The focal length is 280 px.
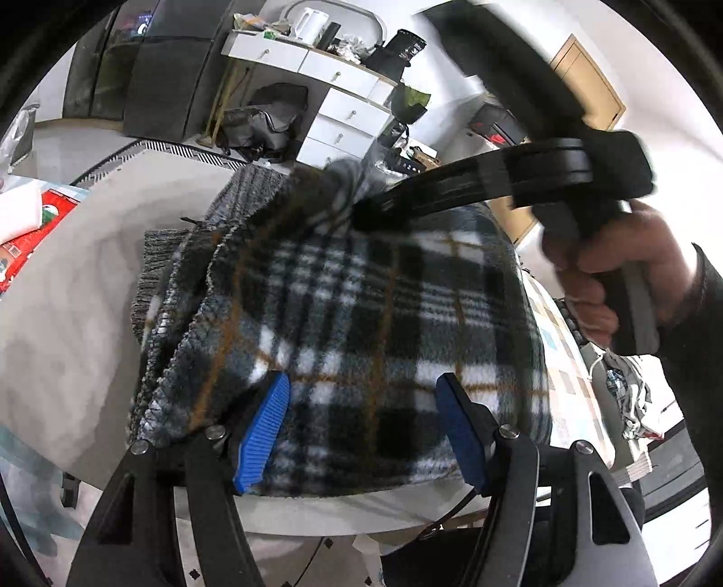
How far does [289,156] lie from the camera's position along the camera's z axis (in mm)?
1172

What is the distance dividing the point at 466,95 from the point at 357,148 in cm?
79.8

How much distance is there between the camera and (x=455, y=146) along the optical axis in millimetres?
1327

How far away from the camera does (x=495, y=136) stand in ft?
3.555

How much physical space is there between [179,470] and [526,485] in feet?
0.314

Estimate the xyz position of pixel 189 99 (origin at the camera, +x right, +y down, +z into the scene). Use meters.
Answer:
(-1.134, -1.369, 1.150)

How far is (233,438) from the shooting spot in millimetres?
70

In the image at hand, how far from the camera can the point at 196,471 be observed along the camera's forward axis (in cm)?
5.5

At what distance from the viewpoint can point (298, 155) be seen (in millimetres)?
1061

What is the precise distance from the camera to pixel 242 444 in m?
0.069

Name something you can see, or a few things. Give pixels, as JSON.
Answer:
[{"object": "pale table", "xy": [68, 316]}, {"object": "grey knit garment", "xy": [167, 253]}]

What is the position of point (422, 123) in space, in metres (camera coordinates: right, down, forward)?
(0.338, -1.047, 1.285)

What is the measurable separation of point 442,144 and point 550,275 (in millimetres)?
1186

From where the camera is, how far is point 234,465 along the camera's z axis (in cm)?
6.2
